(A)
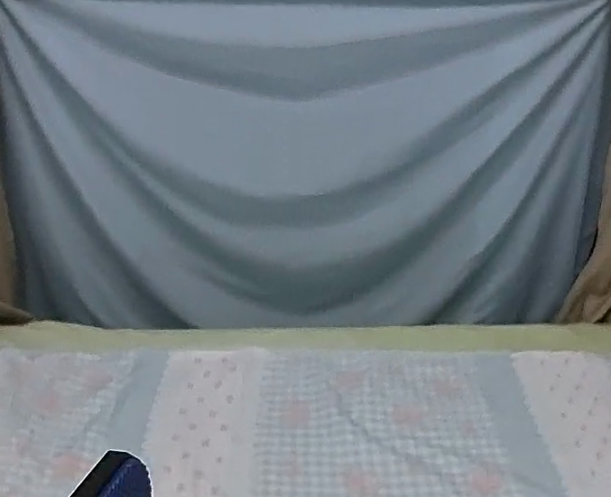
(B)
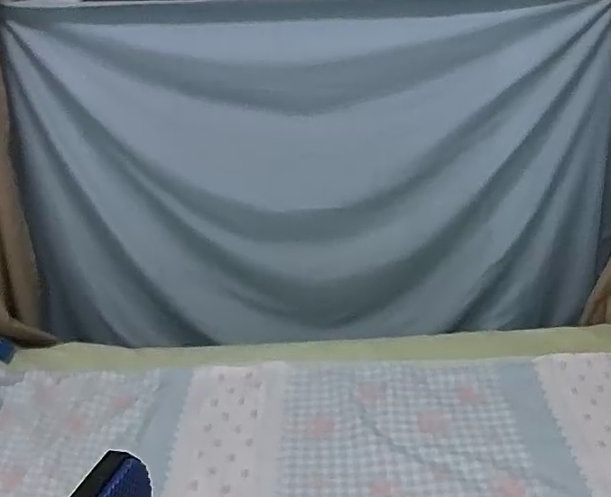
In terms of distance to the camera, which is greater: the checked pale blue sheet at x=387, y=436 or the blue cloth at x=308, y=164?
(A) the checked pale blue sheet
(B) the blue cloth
B
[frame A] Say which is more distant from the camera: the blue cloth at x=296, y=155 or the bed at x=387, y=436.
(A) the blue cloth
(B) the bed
A
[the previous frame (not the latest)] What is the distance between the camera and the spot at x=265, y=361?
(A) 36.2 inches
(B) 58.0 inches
A
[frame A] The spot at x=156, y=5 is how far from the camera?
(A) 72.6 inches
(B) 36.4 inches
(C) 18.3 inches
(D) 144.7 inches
B
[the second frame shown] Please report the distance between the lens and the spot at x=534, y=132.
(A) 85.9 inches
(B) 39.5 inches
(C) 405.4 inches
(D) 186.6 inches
B
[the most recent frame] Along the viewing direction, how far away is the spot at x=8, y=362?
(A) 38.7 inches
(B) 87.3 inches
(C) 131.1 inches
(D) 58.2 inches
A
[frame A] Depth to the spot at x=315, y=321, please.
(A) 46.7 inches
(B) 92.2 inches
A
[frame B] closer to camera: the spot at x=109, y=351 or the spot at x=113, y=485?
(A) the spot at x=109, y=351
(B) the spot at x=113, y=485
B
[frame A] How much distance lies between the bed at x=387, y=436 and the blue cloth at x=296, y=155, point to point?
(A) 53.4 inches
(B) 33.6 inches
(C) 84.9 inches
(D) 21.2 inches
D
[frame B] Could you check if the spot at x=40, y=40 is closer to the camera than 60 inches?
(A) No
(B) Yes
B
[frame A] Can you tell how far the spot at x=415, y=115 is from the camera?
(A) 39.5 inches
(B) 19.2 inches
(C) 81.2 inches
A
